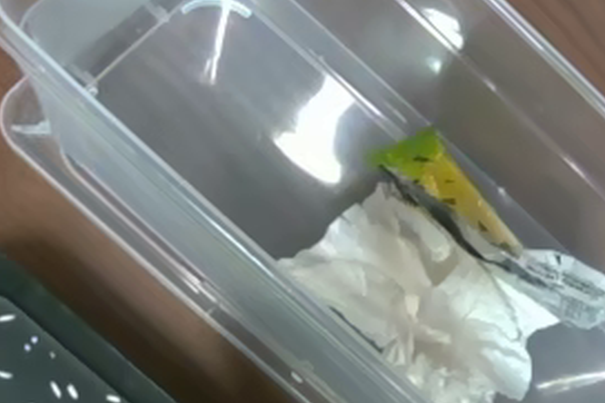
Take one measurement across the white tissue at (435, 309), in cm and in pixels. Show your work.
Real size: about 10.5 cm
Edge pixels: (334, 222), (526, 388)
Size in the image = sqrt((526 - 334)^2 + (388 - 222)^2) = 254 px
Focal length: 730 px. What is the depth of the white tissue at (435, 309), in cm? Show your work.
Depth = focal length * real size / size in the image = 730 * 10.5 / 254 = 30.2 cm
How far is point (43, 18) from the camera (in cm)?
25.3
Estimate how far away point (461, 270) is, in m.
0.30
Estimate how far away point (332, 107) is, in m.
0.34
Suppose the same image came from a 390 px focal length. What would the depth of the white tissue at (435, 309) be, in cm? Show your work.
Depth = focal length * real size / size in the image = 390 * 10.5 / 254 = 16.1 cm
